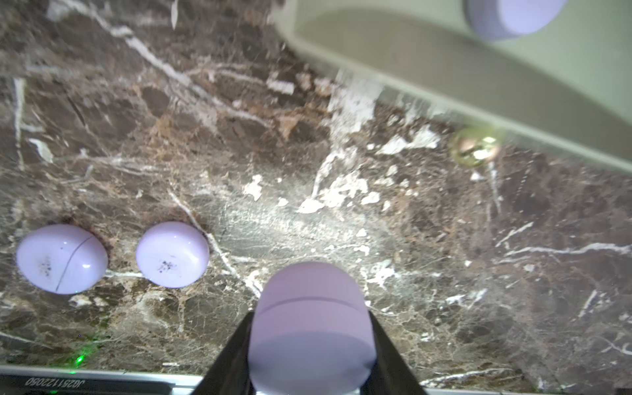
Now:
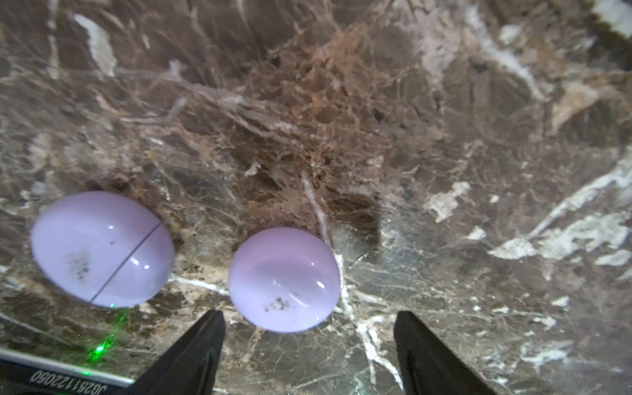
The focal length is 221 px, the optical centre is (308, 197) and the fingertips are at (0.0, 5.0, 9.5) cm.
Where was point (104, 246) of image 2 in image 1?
[57, 252]
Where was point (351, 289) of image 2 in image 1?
[228, 255]
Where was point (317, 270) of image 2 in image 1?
[185, 240]
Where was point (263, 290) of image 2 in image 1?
[154, 259]
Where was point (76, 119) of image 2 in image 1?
[36, 188]
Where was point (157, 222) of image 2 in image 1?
[90, 235]
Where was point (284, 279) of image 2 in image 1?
[164, 249]
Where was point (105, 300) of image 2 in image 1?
[64, 289]
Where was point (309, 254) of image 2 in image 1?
[180, 232]
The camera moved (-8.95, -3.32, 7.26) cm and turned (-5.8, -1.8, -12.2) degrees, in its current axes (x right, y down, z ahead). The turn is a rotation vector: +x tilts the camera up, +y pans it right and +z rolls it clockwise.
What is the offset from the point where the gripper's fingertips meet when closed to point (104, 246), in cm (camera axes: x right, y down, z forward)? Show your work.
Match in image 1: (57, 252)
Lens distortion: small
With the camera's turn undone = (57, 252) rotated by (5.8, 1.8, 12.2) degrees = (71, 177)
Parallax in y = 177 - 246 = -69 px
Pixels from centre = 177 - 197 = -20 px
Depth = (focal length · move down - pixels from centre · move ahead) / parallax = (221 · (-3.32) - (-20) · 7.26) / (-69) = (-733.72 - (-145.2)) / (-69) = -588.52 / (-69) = 8.5 cm
Right of the camera = (x - centre x) · depth / focal length = (104 - 308) · 8.5 / 221 = -7.8 cm
Down from the camera = (y - centre y) · depth / focal length = (246 - 197) · 8.5 / 221 = 1.9 cm
From the fingertips = (right, down, depth) - fingertips = (-7.8, 1.9, 8.5) - (0.0, 5.0, 9.5) = (-7.8, -3.1, -1.0) cm
Between the fingers? no
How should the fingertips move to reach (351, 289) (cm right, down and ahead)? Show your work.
Match in image 1: (228, 255)
Lens distortion: small
With the camera's turn undone = (228, 255) rotated by (5.8, 1.8, 12.2) degrees = (229, 214)
Parallax in x = 229 - 351 = -122 px
Pixels from centre = 229 - 308 = -79 px
Depth = (focal length · move right - pixels from centre · move ahead) / parallax = (221 · (-8.95) - (-79) · 7.26) / (-122) = (-1977.95 - (-573.54)) / (-122) = -1404.41 / (-122) = 11.5 cm
Right of the camera ≈ 2.2 cm
Down from the camera ≈ 4.5 cm
From the fingertips = (right, down, depth) - fingertips = (2.2, 4.5, 11.5) - (0.0, 5.0, 9.5) = (2.2, -0.5, 2.0) cm
Between the fingers? no
